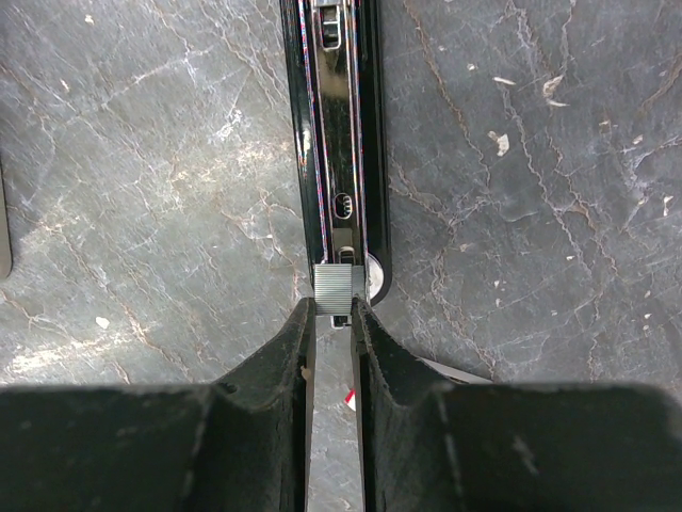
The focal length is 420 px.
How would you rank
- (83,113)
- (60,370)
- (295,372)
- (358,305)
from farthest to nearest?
(60,370), (83,113), (358,305), (295,372)

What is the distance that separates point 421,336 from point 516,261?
0.058 metres

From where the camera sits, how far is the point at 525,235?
0.179 metres

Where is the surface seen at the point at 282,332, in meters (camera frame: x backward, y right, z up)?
(-0.111, -0.015, -0.020)

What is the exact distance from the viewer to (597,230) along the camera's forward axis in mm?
177

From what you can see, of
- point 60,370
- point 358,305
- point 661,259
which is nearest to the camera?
point 358,305

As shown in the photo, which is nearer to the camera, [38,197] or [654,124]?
[654,124]

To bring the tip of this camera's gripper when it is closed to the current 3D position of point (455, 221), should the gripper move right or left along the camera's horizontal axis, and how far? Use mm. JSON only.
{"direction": "right", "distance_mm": 52}

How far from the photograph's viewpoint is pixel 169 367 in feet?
0.728

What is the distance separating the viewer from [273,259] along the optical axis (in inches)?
7.40

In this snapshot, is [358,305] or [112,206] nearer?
[358,305]

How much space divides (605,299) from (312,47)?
0.172 m

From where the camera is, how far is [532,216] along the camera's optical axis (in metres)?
0.175

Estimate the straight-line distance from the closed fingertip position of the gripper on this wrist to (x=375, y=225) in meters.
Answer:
0.037

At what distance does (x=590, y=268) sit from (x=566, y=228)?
0.083ft

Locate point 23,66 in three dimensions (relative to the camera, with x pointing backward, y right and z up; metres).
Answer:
(-0.151, -0.115, 0.069)

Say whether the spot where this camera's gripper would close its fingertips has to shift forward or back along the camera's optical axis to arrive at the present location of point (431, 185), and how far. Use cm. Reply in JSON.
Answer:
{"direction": "forward", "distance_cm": 2.0}

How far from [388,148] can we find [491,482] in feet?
0.475

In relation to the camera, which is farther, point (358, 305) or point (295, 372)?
point (358, 305)

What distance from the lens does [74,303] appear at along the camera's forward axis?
0.203 metres

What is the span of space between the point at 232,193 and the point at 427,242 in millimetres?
86

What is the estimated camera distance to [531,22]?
0.140 m

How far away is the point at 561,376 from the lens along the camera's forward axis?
0.218 metres

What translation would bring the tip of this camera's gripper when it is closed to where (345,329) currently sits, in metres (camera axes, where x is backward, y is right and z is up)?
(-0.057, 0.005, -0.017)

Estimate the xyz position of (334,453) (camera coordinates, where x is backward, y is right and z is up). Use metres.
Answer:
(-0.254, -0.003, -0.121)

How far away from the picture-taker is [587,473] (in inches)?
1.19

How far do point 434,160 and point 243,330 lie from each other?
12.2 centimetres
